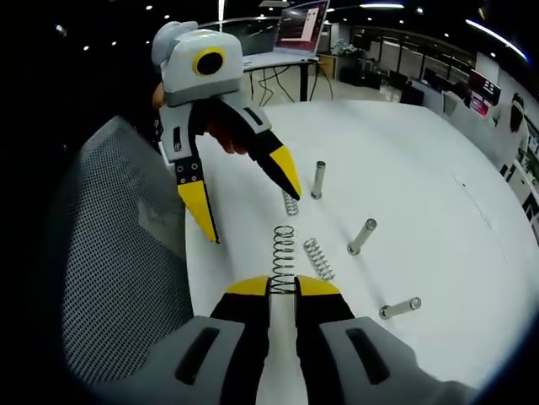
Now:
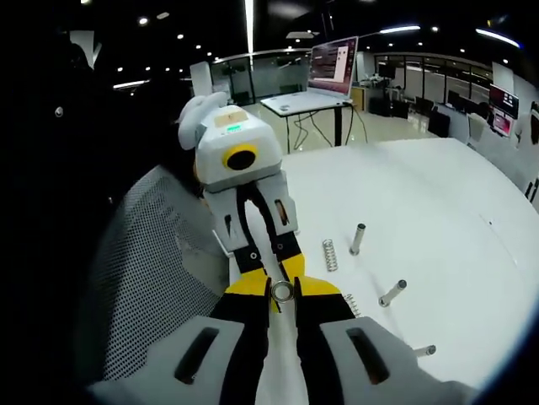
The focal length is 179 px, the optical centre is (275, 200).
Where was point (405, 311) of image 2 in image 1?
[379, 261]
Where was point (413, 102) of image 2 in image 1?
[386, 75]
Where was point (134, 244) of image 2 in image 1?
[85, 197]
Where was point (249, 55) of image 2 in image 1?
[219, 23]
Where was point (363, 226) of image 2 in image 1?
[323, 163]
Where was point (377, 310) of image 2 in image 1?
[347, 259]
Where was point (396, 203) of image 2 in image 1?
[361, 152]
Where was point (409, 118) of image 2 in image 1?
[381, 89]
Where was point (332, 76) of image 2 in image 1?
[299, 36]
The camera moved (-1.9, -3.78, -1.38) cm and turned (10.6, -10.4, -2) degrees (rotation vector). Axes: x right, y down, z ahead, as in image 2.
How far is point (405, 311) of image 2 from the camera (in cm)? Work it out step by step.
Match in image 1: (379, 261)
Lens distortion: too large to triangulate
Depth by eye ≈ 15.0 cm
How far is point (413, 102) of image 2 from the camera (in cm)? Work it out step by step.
Match in image 1: (386, 75)
Lens distortion: too large to triangulate
Depth by eye ≈ 301.5 cm
